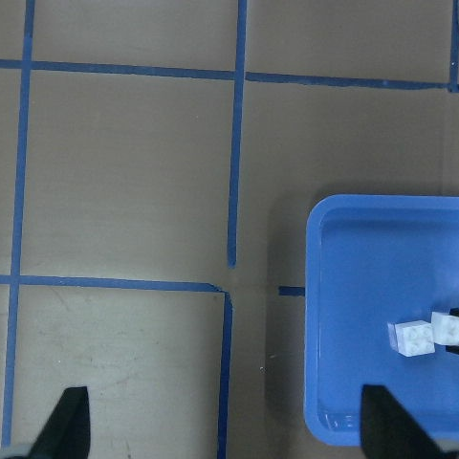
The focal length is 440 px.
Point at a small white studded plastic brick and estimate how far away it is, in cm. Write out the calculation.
Location: (450, 329)
Endpoints: (450, 316), (450, 344)
Span in the image = 344 - 316 = 28 px
Real span: about 3.1 cm
Distance from the camera = focal length * real span / span in the image = 440 * 3.1 / 28 = 48.7 cm
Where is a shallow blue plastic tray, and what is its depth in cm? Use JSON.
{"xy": [393, 258], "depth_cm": 50.2}
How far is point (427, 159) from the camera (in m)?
0.51
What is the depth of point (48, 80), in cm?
50.2
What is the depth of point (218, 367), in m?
0.50
